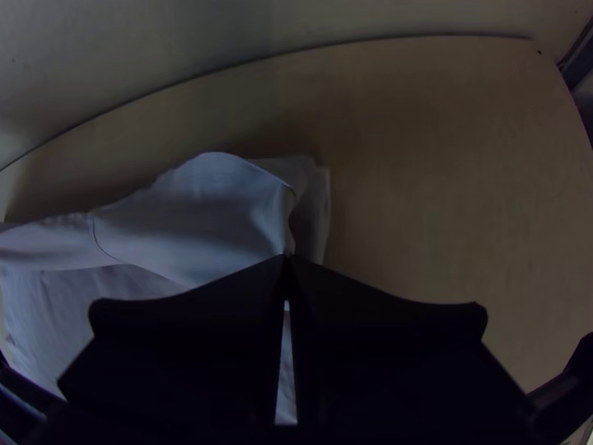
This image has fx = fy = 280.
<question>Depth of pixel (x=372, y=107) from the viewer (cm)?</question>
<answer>23</answer>
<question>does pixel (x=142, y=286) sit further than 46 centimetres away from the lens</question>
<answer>No</answer>
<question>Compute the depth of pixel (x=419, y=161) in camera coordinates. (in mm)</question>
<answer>214</answer>
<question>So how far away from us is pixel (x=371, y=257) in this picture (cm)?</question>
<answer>21</answer>
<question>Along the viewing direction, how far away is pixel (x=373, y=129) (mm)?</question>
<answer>223</answer>
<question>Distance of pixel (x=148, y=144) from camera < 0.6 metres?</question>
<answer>Yes</answer>
